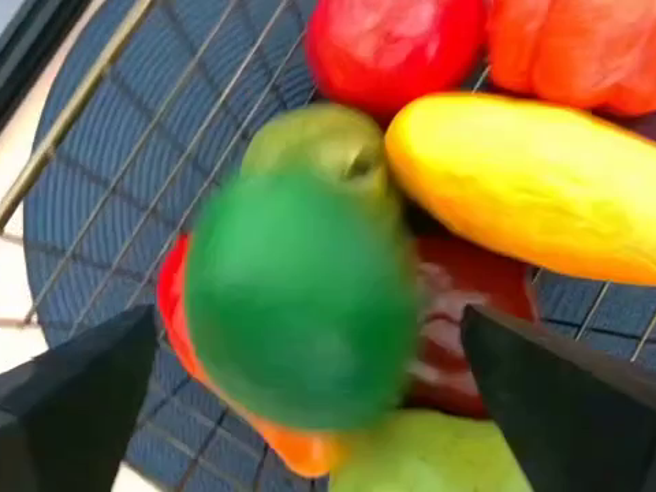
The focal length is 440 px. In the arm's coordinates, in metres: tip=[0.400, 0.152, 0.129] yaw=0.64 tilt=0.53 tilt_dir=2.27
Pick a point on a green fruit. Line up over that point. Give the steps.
Green fruit: at (301, 291)
Going straight down, the gripper lands at: (307, 327)
Offset right in the picture: about -0.002 m
Offset up in the picture: about 0.009 m
Picture right, in the arm's axes = (cos(yaw), sin(yaw)) = (cos(0.64), sin(0.64)) = (0.802, 0.597)
Picture up, in the arm's axes = (-sin(yaw), cos(yaw)) = (-0.597, 0.802)
Move = offset right * picture right + offset up * picture up = -0.002 * (0.802, 0.597) + 0.009 * (-0.597, 0.802) = (-0.007, 0.006) m
Target = tip + move = (0.400, 0.152) + (-0.007, 0.006) = (0.393, 0.158) m
Distance to move = sqrt((-0.007)^2 + 0.006^2) = 0.009 m
Lined up before the move (within 0.02 m)? 0.009 < 0.02, so yes
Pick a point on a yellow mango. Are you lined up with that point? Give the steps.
Yellow mango: at (571, 196)
Going straight down, the gripper lands at: (307, 327)
Offset right in the picture: about 0.082 m
Offset up in the picture: about 0.040 m
Picture right, in the arm's axes = (cos(yaw), sin(yaw)) = (cos(0.64), sin(0.64)) = (0.802, 0.597)
Picture up, in the arm's axes = (-sin(yaw), cos(yaw)) = (-0.597, 0.802)
Move = offset right * picture right + offset up * picture up = 0.082 * (0.802, 0.597) + 0.040 * (-0.597, 0.802) = (0.042, 0.081) m
Target = tip + move = (0.400, 0.152) + (0.042, 0.081) = (0.442, 0.233) m
Distance to move = sqrt(0.042^2 + 0.081^2) = 0.091 m
Lined up (within 0.02 m)? 0.091 >= 0.02, so no
